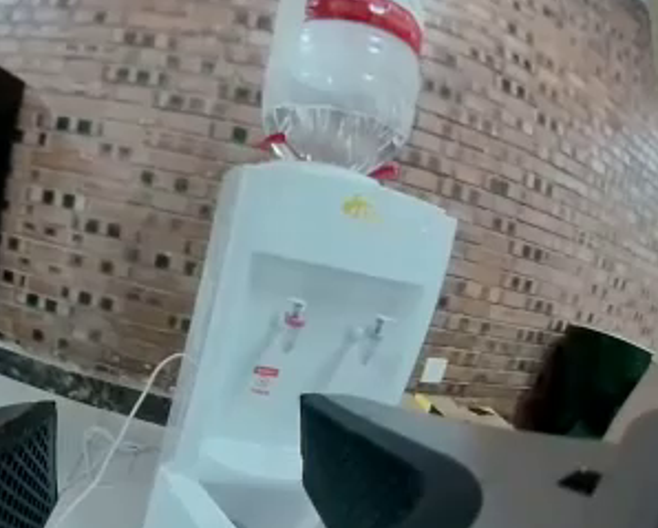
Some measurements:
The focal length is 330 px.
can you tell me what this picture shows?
it's a tilted close view of a white water cooler with a big clear bottle on top, in front of a brownish tiled wall, with dark gripper fingers at the bottom.

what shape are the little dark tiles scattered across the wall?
they're small squares.

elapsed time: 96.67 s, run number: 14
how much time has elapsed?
the elapsed time is 96.67 s.

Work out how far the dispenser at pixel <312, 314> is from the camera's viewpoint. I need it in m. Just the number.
0.433

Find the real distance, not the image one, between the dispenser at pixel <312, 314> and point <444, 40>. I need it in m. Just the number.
1.115

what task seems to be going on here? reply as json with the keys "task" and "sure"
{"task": "possibly approaching a water cooler, maybe to get water", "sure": false}

